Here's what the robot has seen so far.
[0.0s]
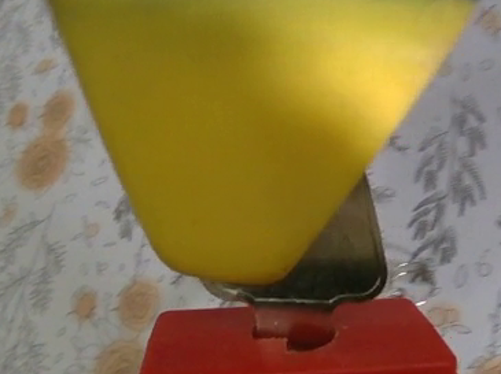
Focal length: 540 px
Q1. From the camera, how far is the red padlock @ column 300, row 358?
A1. 6.3 centimetres.

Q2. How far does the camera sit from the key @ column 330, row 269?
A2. I'd estimate 7.6 centimetres.

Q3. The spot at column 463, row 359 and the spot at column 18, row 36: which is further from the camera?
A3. My answer is the spot at column 18, row 36.

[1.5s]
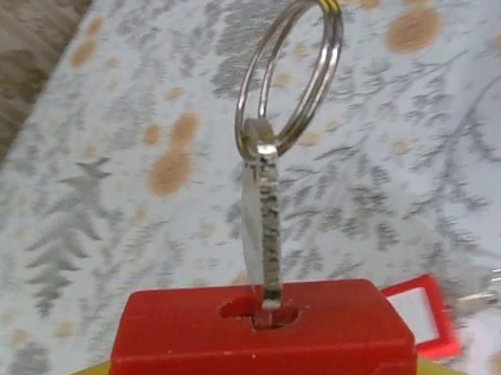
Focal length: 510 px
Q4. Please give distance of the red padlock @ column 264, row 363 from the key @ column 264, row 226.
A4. That's roughly 1.7 centimetres.

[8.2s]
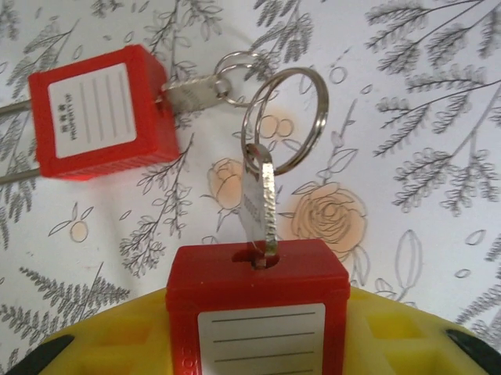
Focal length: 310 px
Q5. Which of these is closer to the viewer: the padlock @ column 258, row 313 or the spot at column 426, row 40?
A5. Closer: the padlock @ column 258, row 313

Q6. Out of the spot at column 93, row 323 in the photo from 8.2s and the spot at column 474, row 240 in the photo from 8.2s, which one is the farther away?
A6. Farther: the spot at column 474, row 240 in the photo from 8.2s

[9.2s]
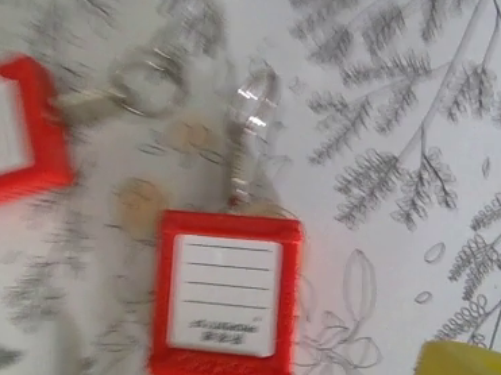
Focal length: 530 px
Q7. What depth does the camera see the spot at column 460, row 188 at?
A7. I'd say 16.1 centimetres.

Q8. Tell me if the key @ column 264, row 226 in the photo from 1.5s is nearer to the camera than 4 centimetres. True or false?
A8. False

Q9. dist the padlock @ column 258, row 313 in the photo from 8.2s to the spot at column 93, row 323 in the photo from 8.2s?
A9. Just about 3.9 centimetres.

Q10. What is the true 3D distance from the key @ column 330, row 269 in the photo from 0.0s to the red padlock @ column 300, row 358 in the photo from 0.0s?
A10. Roughly 1.6 centimetres in a straight line.

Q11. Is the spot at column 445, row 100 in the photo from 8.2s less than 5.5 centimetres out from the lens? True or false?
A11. False

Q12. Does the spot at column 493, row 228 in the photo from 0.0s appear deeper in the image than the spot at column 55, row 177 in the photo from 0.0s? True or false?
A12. False

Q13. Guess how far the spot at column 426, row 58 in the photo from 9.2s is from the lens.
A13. About 16.5 centimetres.

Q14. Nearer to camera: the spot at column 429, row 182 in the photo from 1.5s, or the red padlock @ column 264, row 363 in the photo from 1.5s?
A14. Going with the red padlock @ column 264, row 363 in the photo from 1.5s.

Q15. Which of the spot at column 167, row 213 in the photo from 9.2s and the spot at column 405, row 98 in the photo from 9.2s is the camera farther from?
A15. That would be the spot at column 405, row 98 in the photo from 9.2s.

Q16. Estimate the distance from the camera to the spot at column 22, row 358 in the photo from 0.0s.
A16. 33.4 centimetres or so.

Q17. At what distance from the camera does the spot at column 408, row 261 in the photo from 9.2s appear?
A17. Roughly 15.9 centimetres.

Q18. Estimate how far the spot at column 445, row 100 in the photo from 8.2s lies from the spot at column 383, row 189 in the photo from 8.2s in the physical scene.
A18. 3.9 centimetres

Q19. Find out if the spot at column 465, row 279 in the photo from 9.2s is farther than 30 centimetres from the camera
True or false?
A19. False

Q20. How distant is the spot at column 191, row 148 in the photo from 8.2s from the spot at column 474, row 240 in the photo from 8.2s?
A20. 10.7 centimetres

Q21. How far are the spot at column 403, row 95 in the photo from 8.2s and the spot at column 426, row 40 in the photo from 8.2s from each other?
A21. Roughly 2.2 centimetres in a straight line.

